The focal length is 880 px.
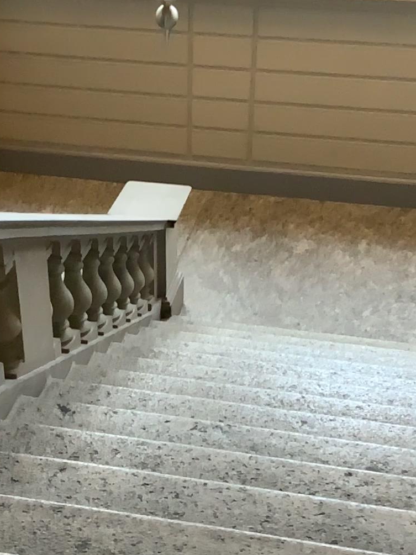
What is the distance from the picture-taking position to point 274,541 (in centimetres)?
240

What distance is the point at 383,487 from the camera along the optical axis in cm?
297

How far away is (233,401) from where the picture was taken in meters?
3.97

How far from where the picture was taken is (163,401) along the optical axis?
383 cm

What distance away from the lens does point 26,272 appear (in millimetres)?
3593

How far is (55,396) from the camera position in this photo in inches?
144

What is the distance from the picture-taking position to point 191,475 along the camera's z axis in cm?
287

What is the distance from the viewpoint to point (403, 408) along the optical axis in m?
4.07
